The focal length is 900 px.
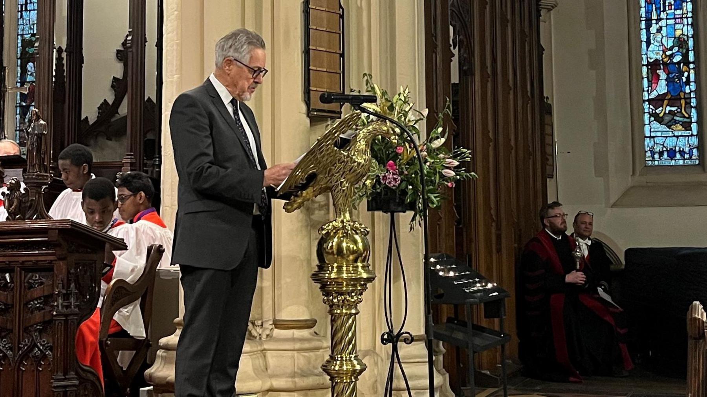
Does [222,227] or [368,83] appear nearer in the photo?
[222,227]

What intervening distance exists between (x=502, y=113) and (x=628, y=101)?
3815mm

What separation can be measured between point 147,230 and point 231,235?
2.45 m

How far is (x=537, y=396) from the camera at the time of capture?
22.8ft

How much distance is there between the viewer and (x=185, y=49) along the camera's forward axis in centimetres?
496

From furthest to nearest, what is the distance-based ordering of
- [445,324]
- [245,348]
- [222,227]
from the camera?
[445,324] > [245,348] > [222,227]

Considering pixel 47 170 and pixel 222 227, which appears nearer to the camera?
pixel 222 227

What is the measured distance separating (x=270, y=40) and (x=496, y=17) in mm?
4384

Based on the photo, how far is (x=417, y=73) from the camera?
18.6ft

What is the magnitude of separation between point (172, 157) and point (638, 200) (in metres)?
8.20

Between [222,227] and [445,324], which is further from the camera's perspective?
[445,324]

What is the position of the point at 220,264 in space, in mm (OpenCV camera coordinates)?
(-505, 254, 3430)

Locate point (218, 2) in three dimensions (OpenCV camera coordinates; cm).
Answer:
(-74, -107, 491)

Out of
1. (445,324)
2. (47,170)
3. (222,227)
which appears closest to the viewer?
(222,227)

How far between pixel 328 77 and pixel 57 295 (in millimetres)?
1954

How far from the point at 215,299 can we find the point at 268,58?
197 cm

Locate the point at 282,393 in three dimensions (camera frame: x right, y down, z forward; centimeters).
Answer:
(-38, 104, 477)

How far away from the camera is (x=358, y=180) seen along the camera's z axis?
4.07 m

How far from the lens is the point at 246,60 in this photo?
142 inches

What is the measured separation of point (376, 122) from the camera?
4160 mm

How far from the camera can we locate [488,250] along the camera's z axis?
26.7ft

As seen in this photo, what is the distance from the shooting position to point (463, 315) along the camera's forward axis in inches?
318

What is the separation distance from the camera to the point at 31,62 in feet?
32.7
